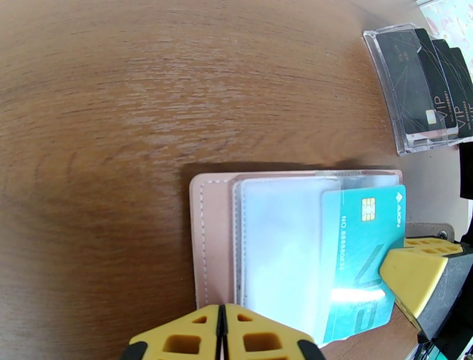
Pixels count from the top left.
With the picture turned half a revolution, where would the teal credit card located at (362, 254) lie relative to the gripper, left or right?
Left.
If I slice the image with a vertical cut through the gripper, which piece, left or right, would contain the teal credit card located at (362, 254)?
Right.
